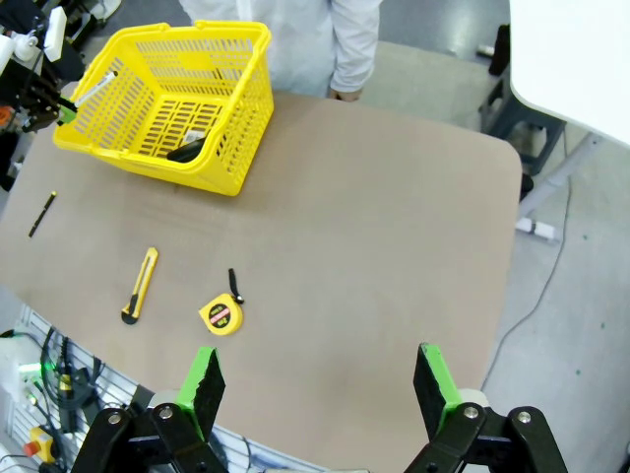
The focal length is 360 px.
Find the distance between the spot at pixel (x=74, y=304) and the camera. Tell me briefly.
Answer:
The depth of the spot at pixel (x=74, y=304) is 60.9 cm.
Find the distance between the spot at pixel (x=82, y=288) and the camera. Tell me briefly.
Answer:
The depth of the spot at pixel (x=82, y=288) is 61.4 cm.
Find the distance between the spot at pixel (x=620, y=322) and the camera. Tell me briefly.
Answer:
The depth of the spot at pixel (x=620, y=322) is 119.2 cm.
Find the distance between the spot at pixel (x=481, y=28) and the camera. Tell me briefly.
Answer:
The depth of the spot at pixel (x=481, y=28) is 172.2 cm.
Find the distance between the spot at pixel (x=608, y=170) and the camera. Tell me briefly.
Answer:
The depth of the spot at pixel (x=608, y=170) is 136.1 cm.
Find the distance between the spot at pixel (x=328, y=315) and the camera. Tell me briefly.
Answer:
The depth of the spot at pixel (x=328, y=315) is 53.0 cm.
